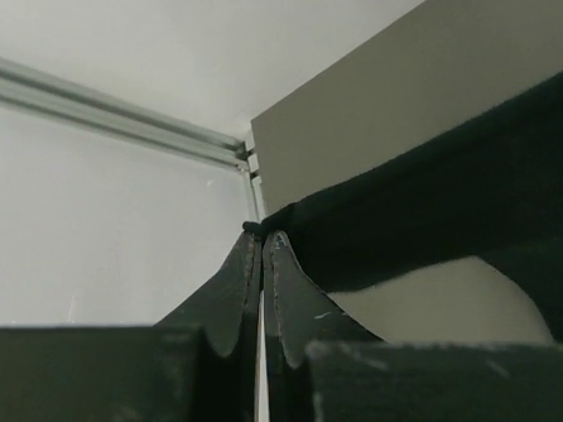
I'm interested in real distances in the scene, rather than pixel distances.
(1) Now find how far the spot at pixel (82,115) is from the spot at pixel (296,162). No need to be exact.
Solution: approximately 219 millimetres
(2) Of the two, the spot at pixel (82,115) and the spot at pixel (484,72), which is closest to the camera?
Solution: the spot at pixel (484,72)
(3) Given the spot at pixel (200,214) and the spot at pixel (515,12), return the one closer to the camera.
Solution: the spot at pixel (515,12)
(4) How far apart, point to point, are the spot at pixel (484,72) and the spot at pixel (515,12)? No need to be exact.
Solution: approximately 51 millimetres
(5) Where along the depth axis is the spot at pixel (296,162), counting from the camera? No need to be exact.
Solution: approximately 521 millimetres
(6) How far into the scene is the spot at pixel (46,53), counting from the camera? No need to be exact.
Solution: approximately 417 millimetres
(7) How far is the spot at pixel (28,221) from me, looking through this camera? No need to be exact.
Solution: approximately 409 millimetres
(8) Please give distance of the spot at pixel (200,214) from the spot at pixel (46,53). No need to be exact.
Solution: approximately 230 millimetres
